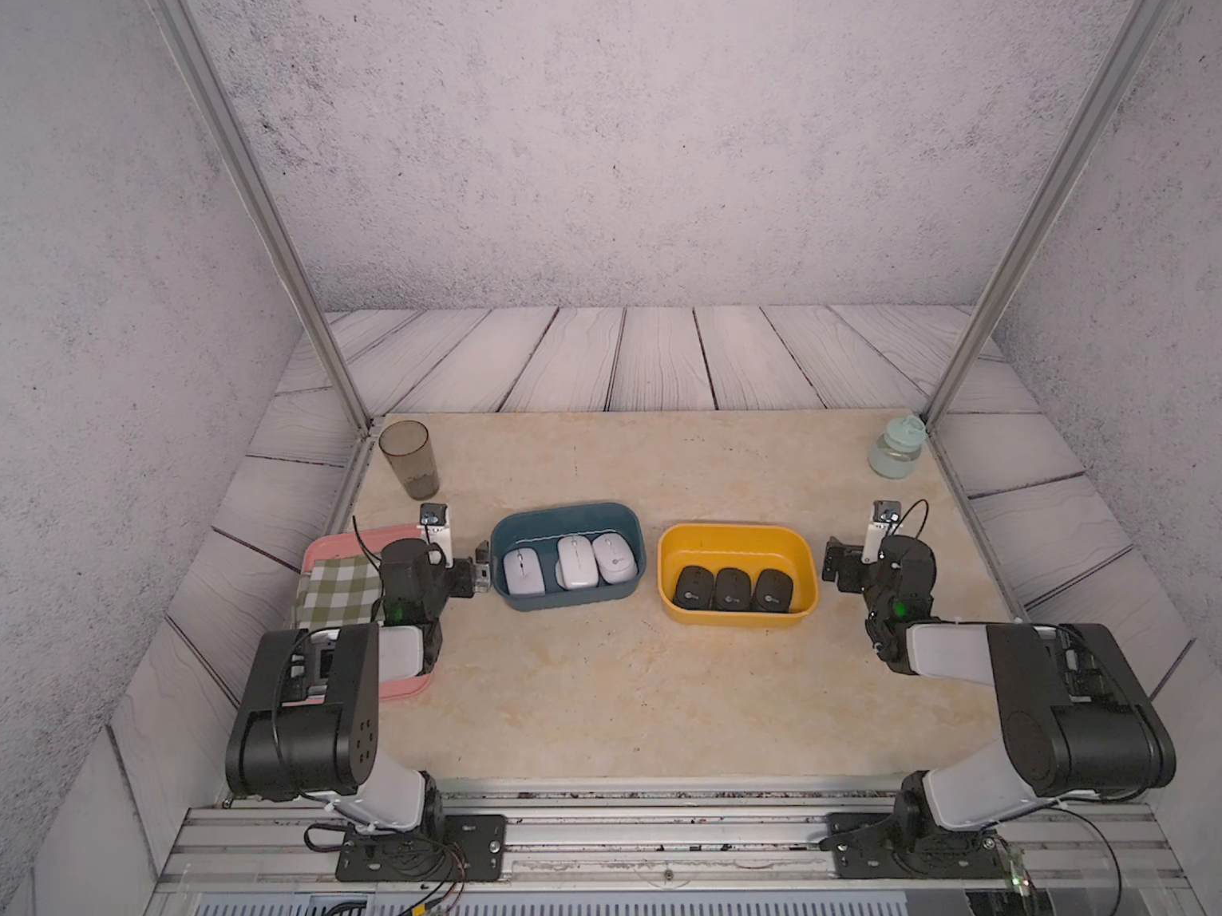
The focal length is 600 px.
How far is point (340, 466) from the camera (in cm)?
121.1
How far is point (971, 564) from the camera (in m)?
1.027
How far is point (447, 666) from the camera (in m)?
0.916
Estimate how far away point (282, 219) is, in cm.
95.1
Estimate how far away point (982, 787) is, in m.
0.565
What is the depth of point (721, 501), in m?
1.105
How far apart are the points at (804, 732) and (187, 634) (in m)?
0.825
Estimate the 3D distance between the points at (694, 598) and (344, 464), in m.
0.756
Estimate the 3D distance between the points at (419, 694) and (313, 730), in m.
0.437
